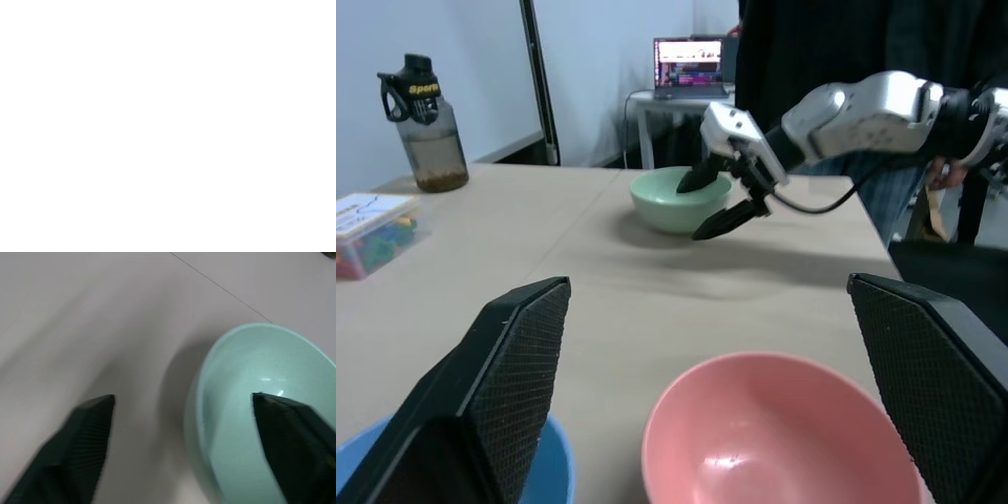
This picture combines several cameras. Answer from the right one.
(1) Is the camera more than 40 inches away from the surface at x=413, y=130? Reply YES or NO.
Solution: NO
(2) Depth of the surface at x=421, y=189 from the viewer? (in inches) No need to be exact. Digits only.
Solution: 27
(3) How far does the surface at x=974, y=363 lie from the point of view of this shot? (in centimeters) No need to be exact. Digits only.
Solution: 6
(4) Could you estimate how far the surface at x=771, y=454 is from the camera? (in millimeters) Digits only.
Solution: 255
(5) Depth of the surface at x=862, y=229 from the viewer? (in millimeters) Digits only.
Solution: 513
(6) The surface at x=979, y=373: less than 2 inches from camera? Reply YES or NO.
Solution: NO
